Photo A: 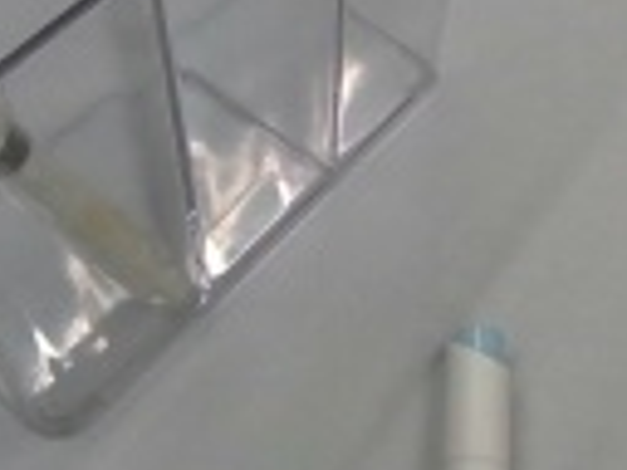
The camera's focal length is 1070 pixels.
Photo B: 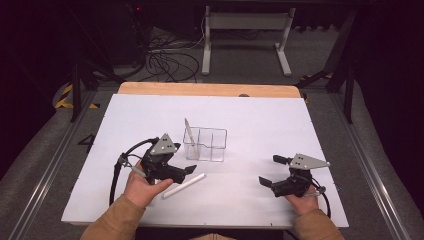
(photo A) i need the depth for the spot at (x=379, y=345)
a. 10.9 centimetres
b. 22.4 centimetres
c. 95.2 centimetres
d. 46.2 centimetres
b
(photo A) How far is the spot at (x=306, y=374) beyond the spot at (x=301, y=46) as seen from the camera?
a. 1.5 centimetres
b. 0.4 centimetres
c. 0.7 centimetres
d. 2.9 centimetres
d
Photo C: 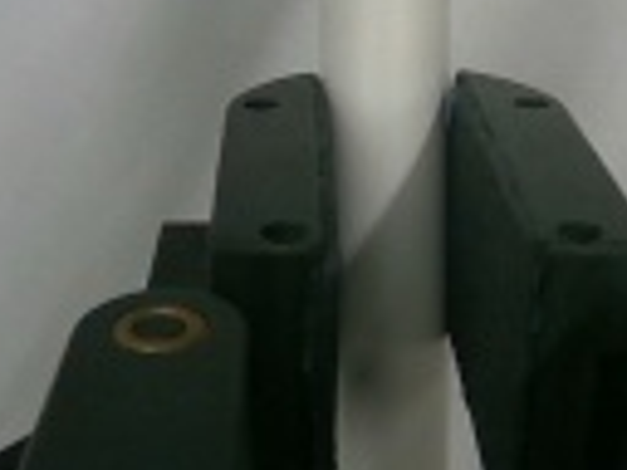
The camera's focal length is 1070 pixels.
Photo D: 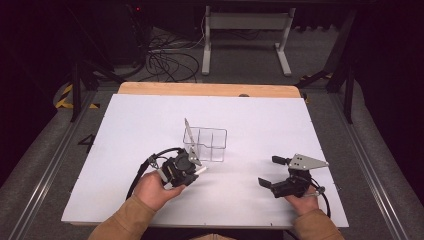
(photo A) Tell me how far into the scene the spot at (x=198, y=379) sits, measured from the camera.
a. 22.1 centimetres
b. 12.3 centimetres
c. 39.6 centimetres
a
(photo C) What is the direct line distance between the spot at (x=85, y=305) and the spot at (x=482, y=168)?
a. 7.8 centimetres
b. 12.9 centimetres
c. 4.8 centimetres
a
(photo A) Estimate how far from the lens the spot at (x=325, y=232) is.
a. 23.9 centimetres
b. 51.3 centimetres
a
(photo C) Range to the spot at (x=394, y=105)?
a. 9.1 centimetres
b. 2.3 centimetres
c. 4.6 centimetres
a
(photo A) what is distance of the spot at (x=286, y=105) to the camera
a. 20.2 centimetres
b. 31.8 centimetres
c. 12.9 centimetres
a
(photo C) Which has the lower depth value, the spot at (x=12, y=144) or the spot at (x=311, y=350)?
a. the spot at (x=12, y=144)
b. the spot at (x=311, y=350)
b
